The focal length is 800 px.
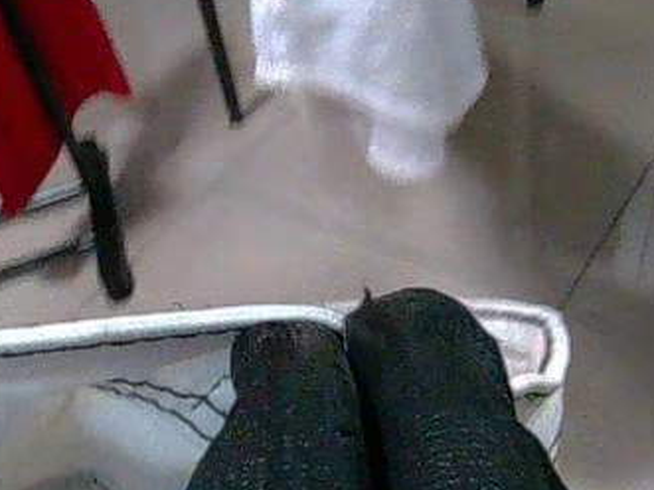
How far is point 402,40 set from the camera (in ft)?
1.451

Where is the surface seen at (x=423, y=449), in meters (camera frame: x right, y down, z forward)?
(0.008, 0.017, 0.067)

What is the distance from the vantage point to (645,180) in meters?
1.017

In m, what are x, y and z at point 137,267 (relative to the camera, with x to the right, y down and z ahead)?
(-0.257, 0.030, 1.053)

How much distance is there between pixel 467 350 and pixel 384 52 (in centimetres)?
37.3

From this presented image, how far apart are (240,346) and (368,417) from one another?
0.81 inches

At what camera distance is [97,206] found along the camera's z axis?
111.9 centimetres

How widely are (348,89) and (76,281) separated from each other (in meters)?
0.710

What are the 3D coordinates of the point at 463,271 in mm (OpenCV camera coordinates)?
(163, 32, 963)

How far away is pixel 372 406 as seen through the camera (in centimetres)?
7.9

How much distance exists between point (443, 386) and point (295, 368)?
0.014 meters

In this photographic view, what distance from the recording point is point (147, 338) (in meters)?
0.096

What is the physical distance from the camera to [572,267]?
94.8 cm

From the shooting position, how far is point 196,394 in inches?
3.92

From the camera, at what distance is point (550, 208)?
1.009m

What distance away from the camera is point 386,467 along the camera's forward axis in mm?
71
